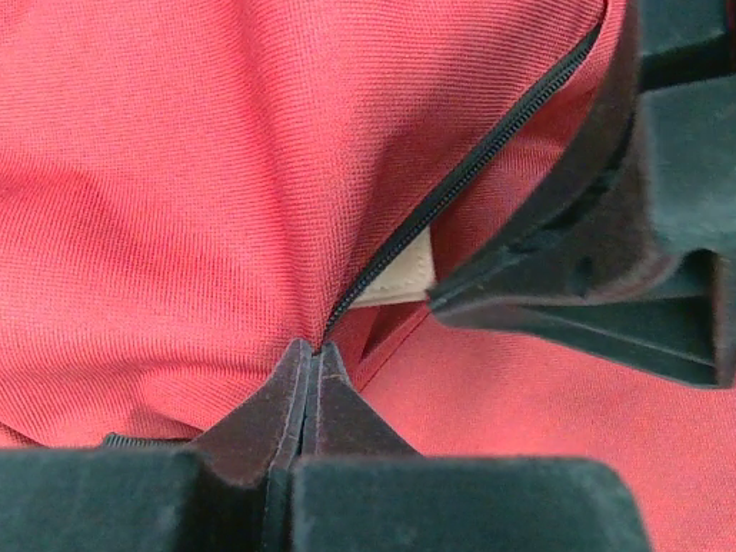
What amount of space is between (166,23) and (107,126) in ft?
0.111

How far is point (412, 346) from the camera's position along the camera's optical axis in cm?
20.8

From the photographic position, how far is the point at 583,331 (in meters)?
0.153

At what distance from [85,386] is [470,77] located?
0.458 feet

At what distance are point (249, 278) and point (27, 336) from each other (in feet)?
0.204

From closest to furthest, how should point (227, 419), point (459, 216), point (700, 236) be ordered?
point (700, 236) < point (227, 419) < point (459, 216)

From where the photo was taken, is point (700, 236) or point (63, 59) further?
point (63, 59)

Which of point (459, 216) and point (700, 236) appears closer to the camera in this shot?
point (700, 236)

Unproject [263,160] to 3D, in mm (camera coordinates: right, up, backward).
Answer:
(-29, 31, -152)

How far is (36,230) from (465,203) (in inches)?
5.31

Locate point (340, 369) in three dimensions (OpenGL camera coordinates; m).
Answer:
(-0.006, -0.020, -0.121)

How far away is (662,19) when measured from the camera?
0.079 metres

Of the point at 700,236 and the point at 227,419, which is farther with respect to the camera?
the point at 227,419

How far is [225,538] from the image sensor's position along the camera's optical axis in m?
0.045

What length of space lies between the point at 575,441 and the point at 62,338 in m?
0.179

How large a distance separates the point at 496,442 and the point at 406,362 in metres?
0.045

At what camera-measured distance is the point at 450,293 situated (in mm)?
167

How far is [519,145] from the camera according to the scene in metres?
0.195

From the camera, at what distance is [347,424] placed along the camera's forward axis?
0.090m

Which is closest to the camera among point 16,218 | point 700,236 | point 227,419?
point 700,236

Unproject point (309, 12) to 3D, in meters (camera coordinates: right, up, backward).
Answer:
(-0.015, 0.066, -0.139)

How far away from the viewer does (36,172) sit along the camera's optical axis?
15.7cm

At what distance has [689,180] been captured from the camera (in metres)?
0.071
